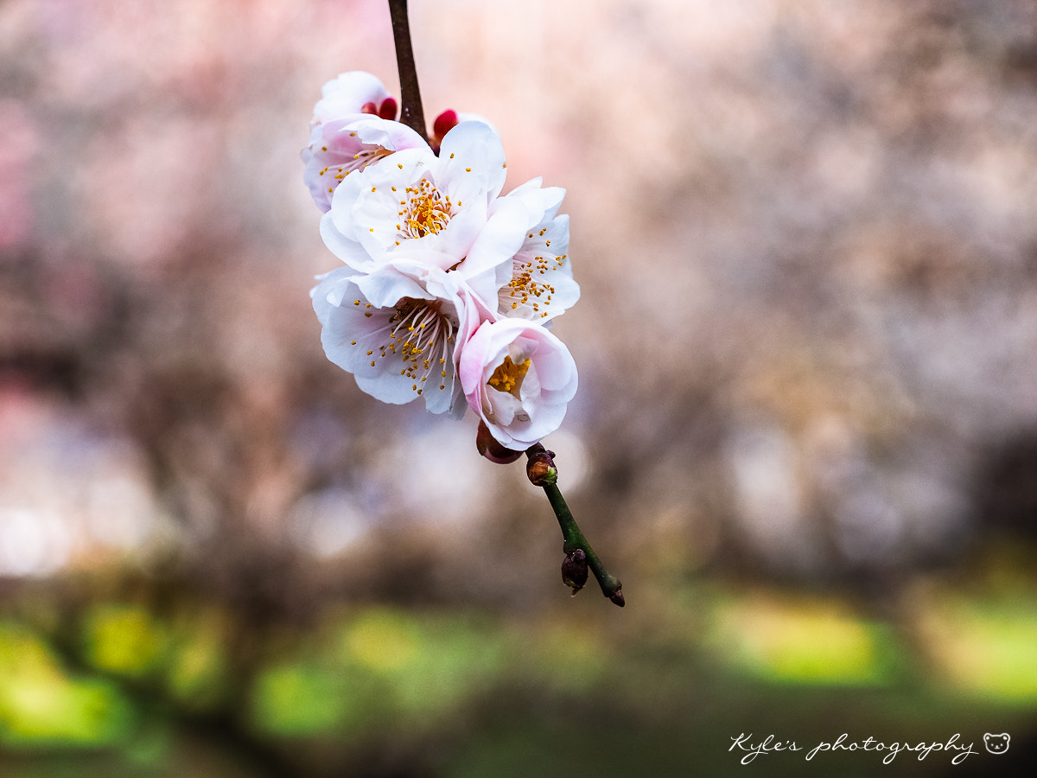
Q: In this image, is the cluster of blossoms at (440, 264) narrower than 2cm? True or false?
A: false
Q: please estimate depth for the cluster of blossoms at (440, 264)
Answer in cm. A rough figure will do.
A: approx. 13cm
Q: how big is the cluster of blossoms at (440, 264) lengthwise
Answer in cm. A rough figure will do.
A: approx. 6cm
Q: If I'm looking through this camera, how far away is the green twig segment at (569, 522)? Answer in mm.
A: approx. 129mm
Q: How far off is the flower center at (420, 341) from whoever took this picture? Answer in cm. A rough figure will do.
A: approx. 14cm
